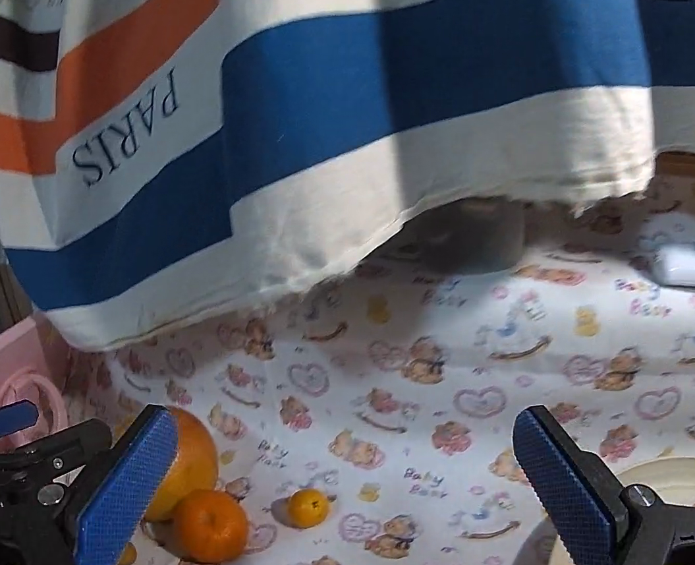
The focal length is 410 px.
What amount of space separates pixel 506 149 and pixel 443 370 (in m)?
0.149

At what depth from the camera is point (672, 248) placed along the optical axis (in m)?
0.191

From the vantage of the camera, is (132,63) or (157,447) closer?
(157,447)

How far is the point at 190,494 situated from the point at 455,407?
0.191m

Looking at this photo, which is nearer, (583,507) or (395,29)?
(583,507)

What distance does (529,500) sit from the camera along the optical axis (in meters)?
0.230

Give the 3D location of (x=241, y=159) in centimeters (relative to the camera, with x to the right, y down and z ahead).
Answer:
(-4.5, -5.3, 16.4)

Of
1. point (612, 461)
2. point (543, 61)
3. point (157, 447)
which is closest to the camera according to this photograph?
point (157, 447)

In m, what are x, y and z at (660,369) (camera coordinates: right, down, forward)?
(0.200, 0.054, 0.197)

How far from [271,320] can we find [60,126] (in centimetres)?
23.8

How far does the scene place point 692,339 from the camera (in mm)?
179

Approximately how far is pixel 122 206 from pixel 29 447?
0.210m

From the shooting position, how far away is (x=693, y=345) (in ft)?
0.590

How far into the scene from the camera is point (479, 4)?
5.80 inches

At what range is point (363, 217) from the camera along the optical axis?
177mm

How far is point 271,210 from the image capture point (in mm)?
166

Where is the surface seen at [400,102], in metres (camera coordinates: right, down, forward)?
(0.026, -0.088, 0.182)

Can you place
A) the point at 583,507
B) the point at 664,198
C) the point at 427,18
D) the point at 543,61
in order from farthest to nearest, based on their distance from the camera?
the point at 664,198, the point at 427,18, the point at 543,61, the point at 583,507

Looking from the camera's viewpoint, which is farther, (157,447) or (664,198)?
(664,198)

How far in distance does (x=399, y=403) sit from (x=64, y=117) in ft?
1.133

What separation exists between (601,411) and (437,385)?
4.75 inches

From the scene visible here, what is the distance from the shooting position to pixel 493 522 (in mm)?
221

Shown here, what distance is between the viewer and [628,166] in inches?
5.32
